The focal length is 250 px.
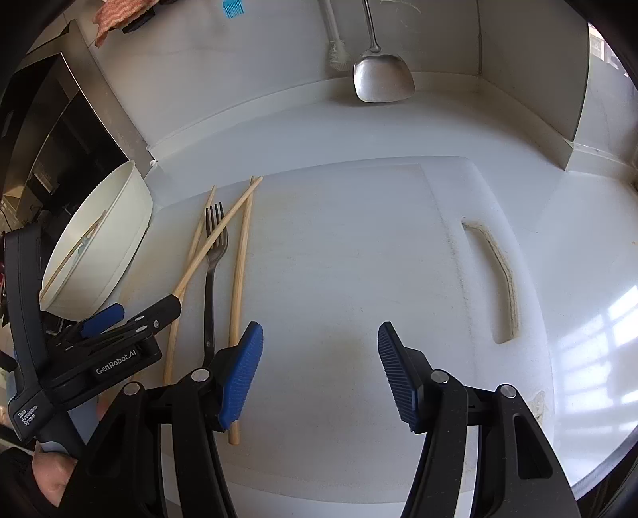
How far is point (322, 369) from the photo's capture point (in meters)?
0.13

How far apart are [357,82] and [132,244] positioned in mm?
395

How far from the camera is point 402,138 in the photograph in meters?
0.25

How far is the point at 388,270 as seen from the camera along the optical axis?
0.16 m

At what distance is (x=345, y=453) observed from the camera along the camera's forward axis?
0.10 m

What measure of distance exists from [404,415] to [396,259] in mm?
108

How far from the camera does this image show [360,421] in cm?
11.3

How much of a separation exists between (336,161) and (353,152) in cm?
2.5

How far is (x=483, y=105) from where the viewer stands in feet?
0.92

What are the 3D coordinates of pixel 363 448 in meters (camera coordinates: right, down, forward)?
(0.023, 0.095, 0.105)

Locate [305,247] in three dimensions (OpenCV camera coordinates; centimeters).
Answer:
(-1.1, -1.8, 18.2)

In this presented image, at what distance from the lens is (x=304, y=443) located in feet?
0.37

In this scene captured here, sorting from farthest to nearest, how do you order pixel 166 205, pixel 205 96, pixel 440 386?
pixel 205 96 → pixel 166 205 → pixel 440 386

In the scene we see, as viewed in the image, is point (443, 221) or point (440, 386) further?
point (443, 221)

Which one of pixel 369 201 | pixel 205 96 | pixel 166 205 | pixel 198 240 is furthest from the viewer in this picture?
pixel 205 96

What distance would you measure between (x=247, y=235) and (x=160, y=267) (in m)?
0.11

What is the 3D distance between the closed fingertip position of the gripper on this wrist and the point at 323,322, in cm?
2.0

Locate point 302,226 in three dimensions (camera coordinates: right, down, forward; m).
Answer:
(-0.015, -0.036, 0.194)

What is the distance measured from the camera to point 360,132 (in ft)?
0.90

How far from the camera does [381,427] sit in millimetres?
109

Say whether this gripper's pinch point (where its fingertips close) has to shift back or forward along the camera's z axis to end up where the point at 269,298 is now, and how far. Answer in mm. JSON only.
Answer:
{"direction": "forward", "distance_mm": 36}

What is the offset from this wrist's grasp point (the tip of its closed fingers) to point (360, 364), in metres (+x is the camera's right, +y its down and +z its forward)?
(0.021, 0.016, 0.001)

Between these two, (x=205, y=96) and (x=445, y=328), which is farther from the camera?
(x=205, y=96)

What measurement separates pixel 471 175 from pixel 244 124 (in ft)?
1.33

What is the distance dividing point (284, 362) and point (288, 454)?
57mm

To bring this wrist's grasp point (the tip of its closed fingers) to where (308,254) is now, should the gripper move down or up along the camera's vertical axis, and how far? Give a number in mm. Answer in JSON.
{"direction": "up", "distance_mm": 49}

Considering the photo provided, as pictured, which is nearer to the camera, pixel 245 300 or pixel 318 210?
pixel 245 300
